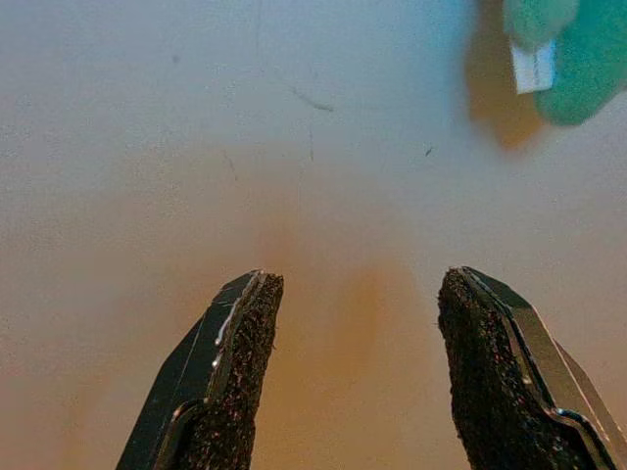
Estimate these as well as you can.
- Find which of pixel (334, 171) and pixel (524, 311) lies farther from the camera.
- My answer is pixel (334, 171).
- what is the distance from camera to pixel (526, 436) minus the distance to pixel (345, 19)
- I'd say -6.0 cm.
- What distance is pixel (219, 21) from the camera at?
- About 12.2 cm.
